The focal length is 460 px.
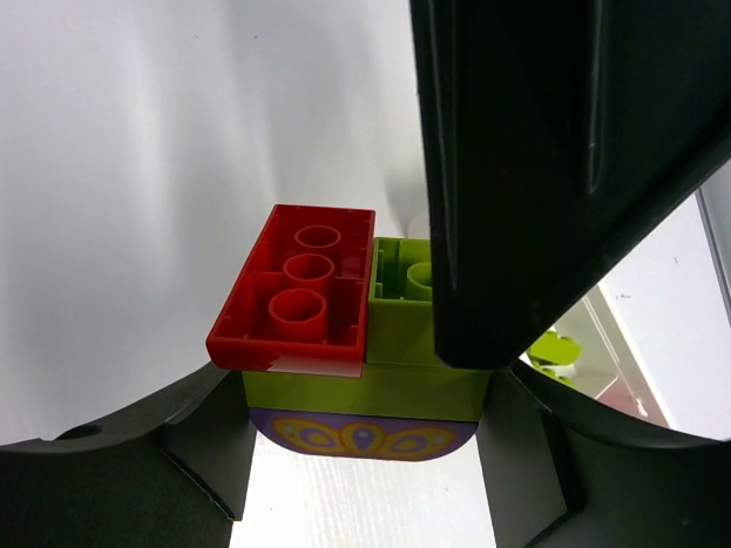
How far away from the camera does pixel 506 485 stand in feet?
0.34

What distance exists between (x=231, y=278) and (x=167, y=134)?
3.90 inches

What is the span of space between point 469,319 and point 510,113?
0.03m

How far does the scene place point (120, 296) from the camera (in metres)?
0.26

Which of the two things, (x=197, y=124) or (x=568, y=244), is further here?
(x=197, y=124)

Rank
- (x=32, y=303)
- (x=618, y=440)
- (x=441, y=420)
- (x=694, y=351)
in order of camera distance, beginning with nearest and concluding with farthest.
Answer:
1. (x=618, y=440)
2. (x=441, y=420)
3. (x=32, y=303)
4. (x=694, y=351)

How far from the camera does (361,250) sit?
126 mm

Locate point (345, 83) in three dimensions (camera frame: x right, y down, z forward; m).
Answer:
(-0.015, -0.143, 0.348)

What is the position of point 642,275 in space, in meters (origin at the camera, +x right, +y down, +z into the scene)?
(0.267, 0.001, 0.438)

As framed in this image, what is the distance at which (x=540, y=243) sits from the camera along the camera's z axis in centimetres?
7.0

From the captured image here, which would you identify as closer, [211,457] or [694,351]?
[211,457]

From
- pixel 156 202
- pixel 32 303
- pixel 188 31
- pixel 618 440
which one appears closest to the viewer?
pixel 618 440

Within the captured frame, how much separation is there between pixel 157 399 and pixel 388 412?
5.7 centimetres

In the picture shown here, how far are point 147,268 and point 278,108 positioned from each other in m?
0.14

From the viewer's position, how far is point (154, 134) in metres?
0.29

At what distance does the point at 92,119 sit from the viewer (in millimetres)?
275

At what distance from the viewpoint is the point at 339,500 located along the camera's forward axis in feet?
0.94

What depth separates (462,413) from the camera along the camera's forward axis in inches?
4.72

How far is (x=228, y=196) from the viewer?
29.7cm

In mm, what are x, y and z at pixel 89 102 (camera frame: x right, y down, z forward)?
(-164, -102, 276)

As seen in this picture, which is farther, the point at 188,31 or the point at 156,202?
the point at 188,31

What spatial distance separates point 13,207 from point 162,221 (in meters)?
0.07
